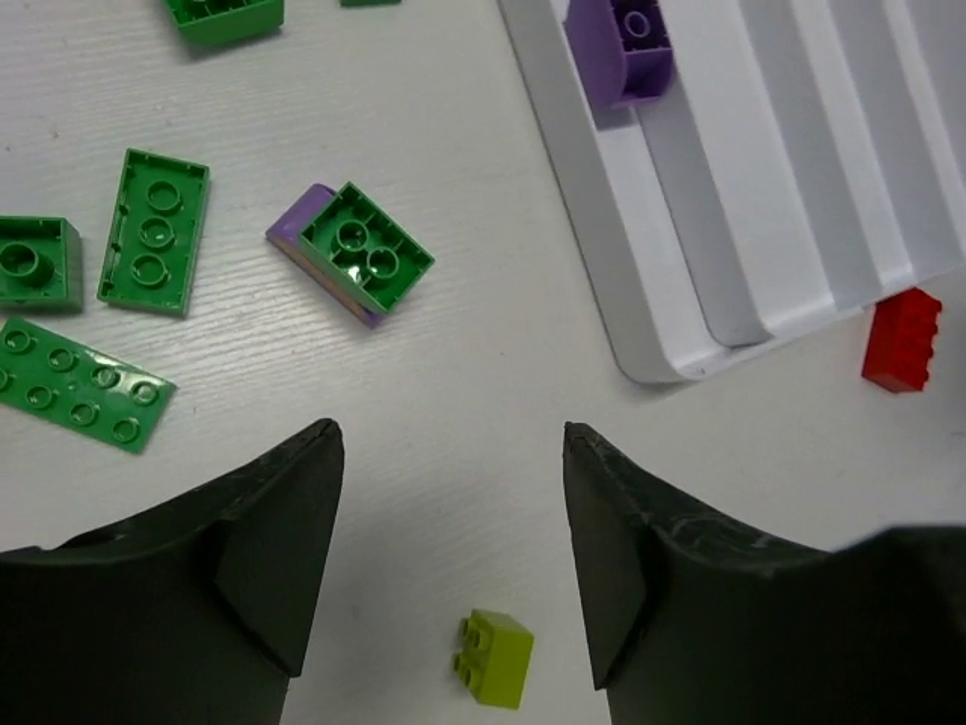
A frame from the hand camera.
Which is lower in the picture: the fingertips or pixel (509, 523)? pixel (509, 523)
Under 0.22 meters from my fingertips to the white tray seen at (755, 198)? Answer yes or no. no
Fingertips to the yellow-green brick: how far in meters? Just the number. 0.15
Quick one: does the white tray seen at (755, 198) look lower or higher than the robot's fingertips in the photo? higher
